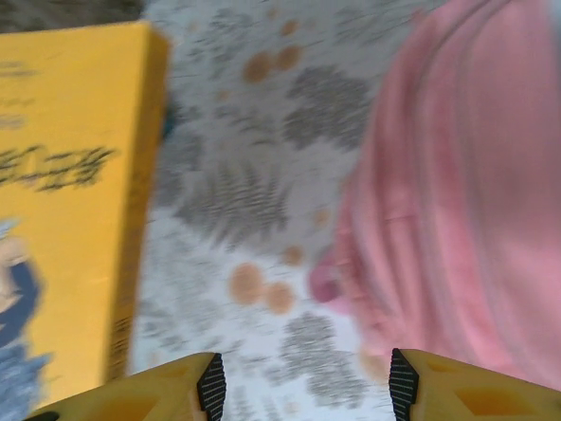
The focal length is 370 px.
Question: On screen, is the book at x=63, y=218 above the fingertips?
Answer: Yes.

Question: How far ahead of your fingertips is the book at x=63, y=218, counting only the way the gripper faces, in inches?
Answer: About 2.3 in.

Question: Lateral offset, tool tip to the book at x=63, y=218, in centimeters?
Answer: 9.1 cm to the left.

